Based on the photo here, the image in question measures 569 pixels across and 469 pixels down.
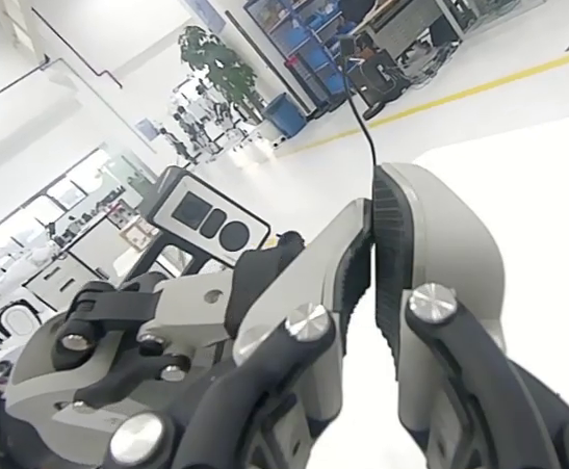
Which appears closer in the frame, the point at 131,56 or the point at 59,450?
the point at 59,450

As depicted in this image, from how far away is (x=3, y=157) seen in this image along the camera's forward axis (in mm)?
7042

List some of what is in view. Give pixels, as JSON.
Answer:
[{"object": "zip tie", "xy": [360, 119]}]

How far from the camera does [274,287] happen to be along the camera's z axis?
0.10 m

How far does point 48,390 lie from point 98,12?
25.933ft

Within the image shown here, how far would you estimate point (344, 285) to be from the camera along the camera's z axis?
10.2 centimetres

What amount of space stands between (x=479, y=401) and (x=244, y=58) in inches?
227.06

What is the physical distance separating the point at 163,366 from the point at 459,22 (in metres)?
4.50

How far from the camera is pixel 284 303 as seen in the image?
99 millimetres

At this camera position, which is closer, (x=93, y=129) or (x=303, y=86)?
(x=303, y=86)

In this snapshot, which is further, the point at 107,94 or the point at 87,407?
the point at 107,94

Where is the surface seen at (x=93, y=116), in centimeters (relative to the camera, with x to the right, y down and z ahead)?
(-273.0, -179.1, 738.4)

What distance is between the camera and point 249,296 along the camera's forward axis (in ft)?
0.53

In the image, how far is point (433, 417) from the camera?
8.4 centimetres

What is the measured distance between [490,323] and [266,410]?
45 mm

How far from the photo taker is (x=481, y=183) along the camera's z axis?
57.9 cm

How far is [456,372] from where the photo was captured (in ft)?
0.24

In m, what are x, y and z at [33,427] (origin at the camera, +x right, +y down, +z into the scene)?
(-0.102, 0.080, 0.231)
